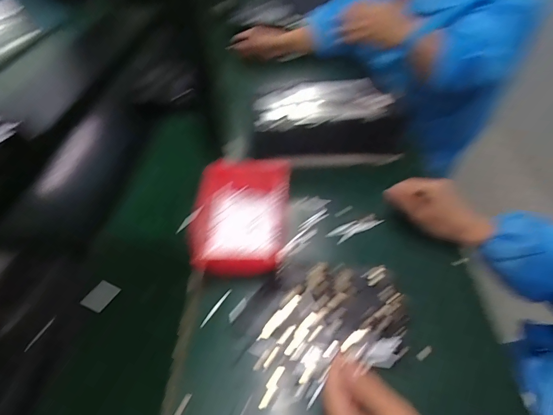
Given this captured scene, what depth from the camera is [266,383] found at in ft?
1.199

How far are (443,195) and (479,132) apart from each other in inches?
16.66

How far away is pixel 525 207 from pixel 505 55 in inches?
23.10

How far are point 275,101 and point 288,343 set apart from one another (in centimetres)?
42.4

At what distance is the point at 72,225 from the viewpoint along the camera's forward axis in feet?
2.486

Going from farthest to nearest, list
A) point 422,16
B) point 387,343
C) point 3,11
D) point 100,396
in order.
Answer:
point 3,11
point 422,16
point 387,343
point 100,396

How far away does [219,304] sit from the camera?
42.1 cm

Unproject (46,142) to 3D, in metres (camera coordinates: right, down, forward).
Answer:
(-0.494, -0.140, 0.756)

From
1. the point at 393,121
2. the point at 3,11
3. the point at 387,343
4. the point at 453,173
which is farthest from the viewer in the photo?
the point at 3,11

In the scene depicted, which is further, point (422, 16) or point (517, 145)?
point (517, 145)

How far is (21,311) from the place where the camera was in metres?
0.327

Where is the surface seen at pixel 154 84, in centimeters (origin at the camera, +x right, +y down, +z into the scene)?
(-26.6, -26.9, 77.0)

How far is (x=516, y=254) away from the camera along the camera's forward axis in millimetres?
433

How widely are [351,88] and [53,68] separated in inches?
43.93

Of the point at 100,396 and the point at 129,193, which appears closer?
the point at 100,396

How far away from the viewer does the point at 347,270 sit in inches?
18.03

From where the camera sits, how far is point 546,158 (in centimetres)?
87.4

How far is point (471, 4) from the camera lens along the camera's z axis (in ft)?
2.096

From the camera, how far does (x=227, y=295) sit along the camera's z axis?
43.1 centimetres

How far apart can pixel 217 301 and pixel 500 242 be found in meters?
0.359

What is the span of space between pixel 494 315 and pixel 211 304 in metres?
0.443

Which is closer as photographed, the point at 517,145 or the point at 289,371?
the point at 289,371

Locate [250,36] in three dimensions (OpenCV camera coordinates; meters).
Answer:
(-0.071, -0.463, 0.957)
